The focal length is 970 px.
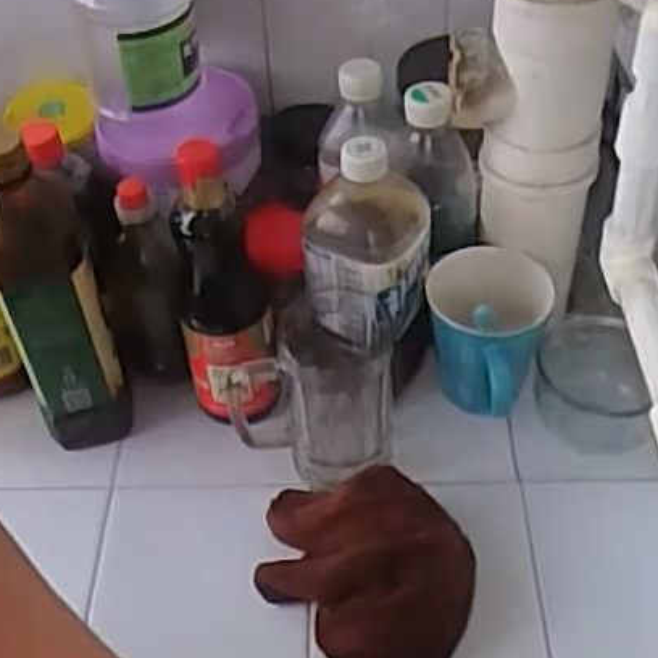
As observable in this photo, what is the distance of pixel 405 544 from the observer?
2.032ft

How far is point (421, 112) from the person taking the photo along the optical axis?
662 millimetres

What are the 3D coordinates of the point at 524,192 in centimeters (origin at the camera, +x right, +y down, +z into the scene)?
(13.6, -9.5, 68.4)

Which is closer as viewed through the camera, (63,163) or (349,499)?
(349,499)

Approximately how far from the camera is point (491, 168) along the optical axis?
0.685 meters

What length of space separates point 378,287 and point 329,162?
0.128m

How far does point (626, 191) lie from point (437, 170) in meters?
0.157

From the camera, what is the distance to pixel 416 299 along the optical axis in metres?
0.716

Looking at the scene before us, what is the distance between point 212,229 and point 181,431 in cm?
19.1

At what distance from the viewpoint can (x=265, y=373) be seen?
0.654 m

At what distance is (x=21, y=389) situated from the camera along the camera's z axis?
2.569 feet

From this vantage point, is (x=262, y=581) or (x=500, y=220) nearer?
(x=262, y=581)

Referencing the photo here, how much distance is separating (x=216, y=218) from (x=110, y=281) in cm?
14.4

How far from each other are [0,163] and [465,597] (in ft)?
1.306

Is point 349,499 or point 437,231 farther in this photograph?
point 437,231

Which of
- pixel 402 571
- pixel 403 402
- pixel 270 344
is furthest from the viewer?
pixel 403 402

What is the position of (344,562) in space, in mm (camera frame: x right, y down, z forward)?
(9, 148, 630)

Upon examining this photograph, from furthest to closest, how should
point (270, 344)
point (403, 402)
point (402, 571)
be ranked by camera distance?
point (403, 402), point (270, 344), point (402, 571)

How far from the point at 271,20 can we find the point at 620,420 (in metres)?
0.396

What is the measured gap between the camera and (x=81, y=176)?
71.1cm

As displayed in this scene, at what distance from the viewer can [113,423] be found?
0.737 metres

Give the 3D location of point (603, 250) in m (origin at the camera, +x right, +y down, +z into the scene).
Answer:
(0.187, -0.054, 0.678)

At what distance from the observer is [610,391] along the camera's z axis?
72.1 centimetres
